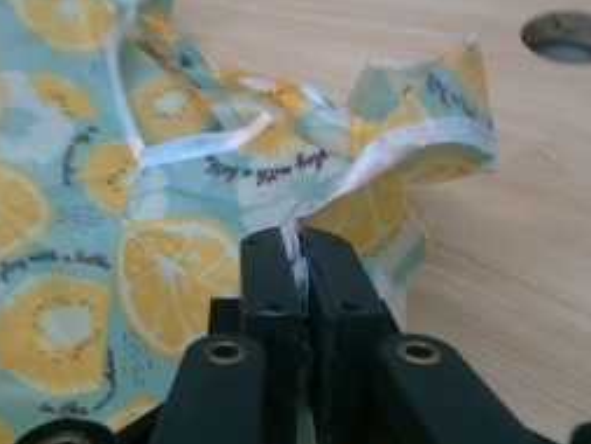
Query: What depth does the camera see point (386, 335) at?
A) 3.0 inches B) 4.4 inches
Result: A
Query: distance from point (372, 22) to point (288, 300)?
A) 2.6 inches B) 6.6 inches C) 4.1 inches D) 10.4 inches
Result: D
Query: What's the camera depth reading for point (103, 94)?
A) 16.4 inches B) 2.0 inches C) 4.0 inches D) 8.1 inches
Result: D
